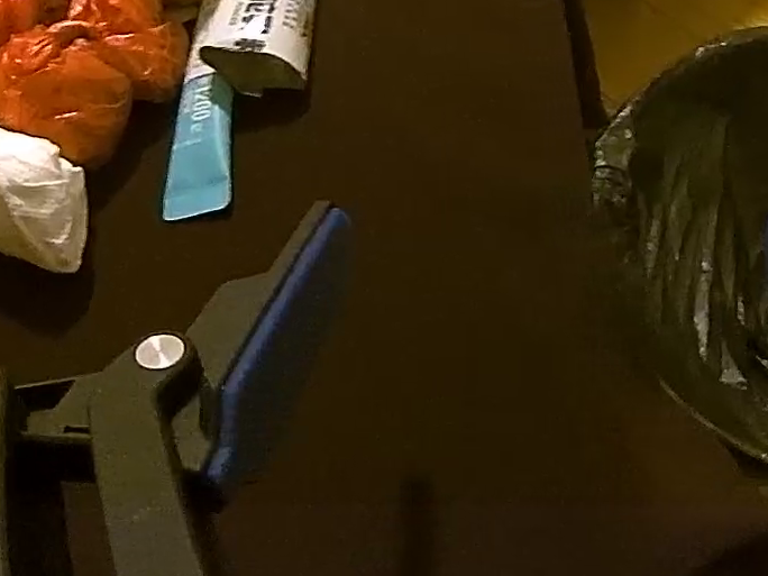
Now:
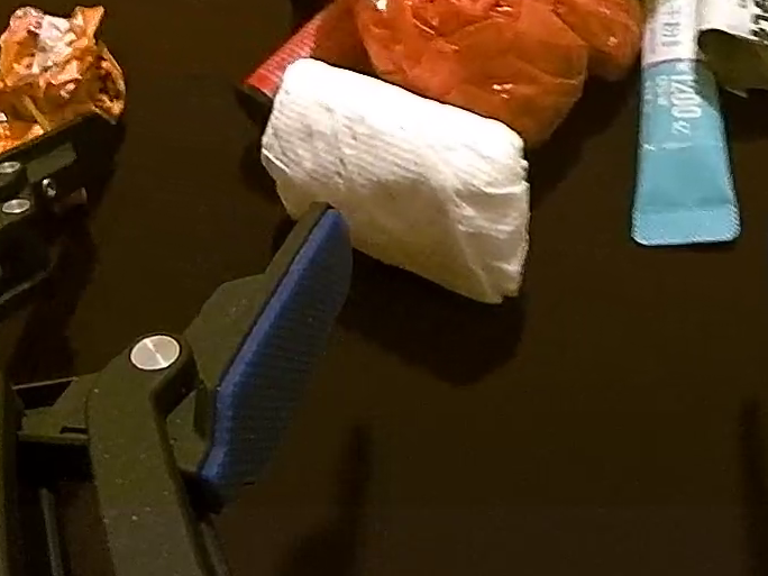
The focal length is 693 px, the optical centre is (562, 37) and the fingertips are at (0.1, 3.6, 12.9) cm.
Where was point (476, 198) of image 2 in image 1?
[20, 191]
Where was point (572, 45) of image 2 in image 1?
[111, 78]
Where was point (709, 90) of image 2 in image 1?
[222, 95]
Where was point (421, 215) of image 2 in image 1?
out of view
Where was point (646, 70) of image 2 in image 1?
[184, 87]
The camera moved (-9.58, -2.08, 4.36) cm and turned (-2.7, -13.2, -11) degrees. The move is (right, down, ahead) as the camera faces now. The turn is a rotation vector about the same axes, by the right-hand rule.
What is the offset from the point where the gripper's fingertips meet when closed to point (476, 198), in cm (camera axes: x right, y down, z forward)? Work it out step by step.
In image 1: (20, 191)
Lens distortion: too large to triangulate
Depth ~ 12.3 cm
Right of the camera = (x - centre x) * depth / focal length = (476 - 562) * 12.3 / 693 = -1.5 cm
Down from the camera = (y - centre y) * depth / focal length = (198 - 37) * 12.3 / 693 = 2.9 cm
Offset = (right, down, depth) - fingertips = (-1.5, 2.9, 12.3) - (0.1, 3.6, 12.9) = (-1.6, -0.7, -0.6) cm
Is that point where the fingertips would close? yes
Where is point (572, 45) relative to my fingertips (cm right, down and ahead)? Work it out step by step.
In image 1: (111, 78)
Lens distortion: too large to triangulate
Depth ~ 16.2 cm
Right of the camera = (x - centre x) * depth / focal length = (572 - 562) * 16.2 / 693 = 0.2 cm
Down from the camera = (y - centre y) * depth / focal length = (45 - 37) * 16.2 / 693 = 0.2 cm
Offset = (right, down, depth) - fingertips = (0.2, 0.2, 16.2) - (0.1, 3.6, 12.9) = (0.1, -3.4, 3.3) cm
Is that point where the fingertips would close? no
